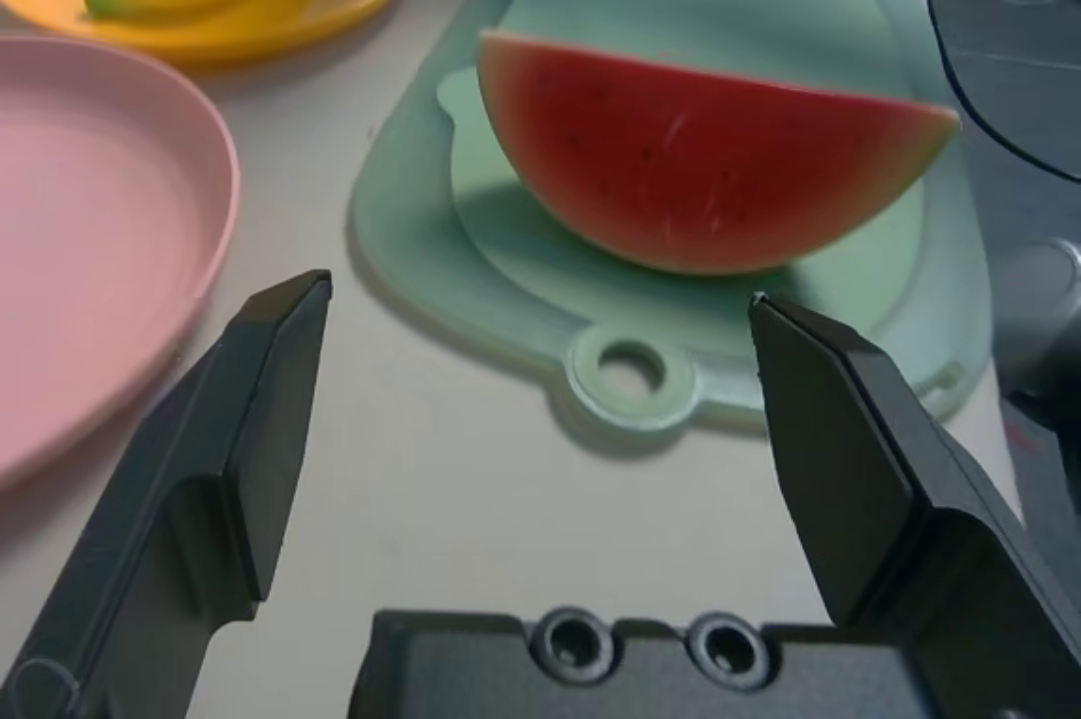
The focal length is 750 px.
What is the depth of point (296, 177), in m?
0.26
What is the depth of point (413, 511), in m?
0.18
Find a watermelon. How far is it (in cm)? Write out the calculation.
Position in the image: (693, 172)
Endpoints: (498, 136), (891, 203)
Apparent span = sqrt((891 - 498)^2 + (203 - 136)^2) = 399 px
Real span ≈ 10.9 cm
Distance from the camera = focal length * real span / apparent span = 750 * 10.9 / 399 = 20.5 cm
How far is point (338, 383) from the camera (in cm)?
20.7
